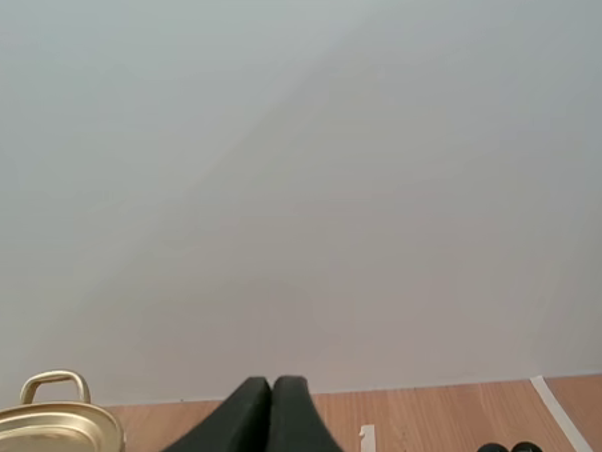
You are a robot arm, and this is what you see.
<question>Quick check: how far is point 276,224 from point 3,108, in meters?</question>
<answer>0.258m</answer>
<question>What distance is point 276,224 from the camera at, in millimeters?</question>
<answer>469mm or so.</answer>
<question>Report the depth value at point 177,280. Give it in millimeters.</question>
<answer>Approximately 492mm.</answer>
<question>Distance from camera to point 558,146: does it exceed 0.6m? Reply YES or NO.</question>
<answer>NO.</answer>
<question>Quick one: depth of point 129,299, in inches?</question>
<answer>That's 19.7in.</answer>
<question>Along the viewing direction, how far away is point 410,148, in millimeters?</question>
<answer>Approximately 442mm.</answer>
